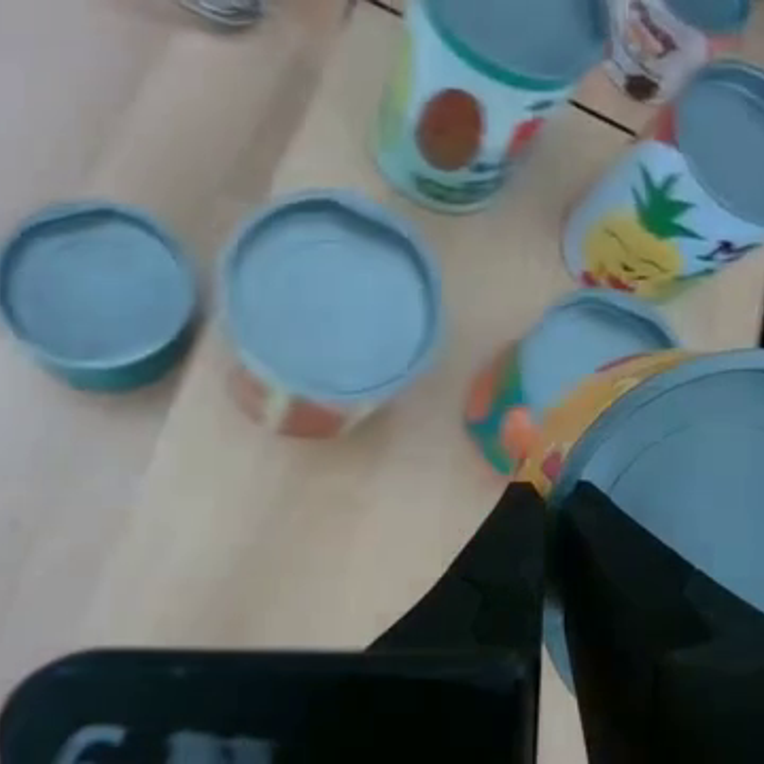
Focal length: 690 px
Q: Which of the small teal can at (96, 283) or the pineapple can at (718, 183) could be slid left, as the camera sees it, without getting any closer to the other?
A: The small teal can
Q: Would a block dropped immediately to the image-left of the small teal can at (96, 283) crowd the space between the small teal can at (96, 283) and the pineapple can at (718, 183)?
A: No
